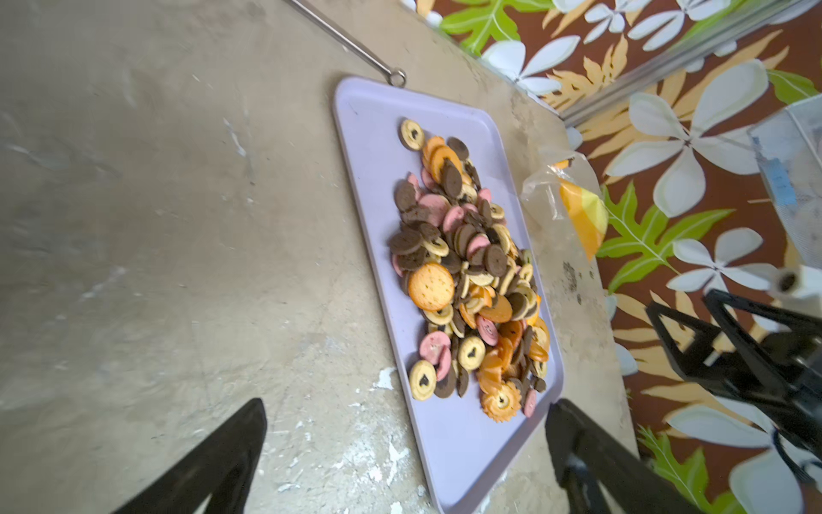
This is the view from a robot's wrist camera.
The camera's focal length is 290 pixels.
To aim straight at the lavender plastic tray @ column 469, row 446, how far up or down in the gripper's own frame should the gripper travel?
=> Down: 0.194 m.
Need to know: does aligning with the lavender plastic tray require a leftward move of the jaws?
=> No.
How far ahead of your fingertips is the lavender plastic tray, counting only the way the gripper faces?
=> 0.108 m.
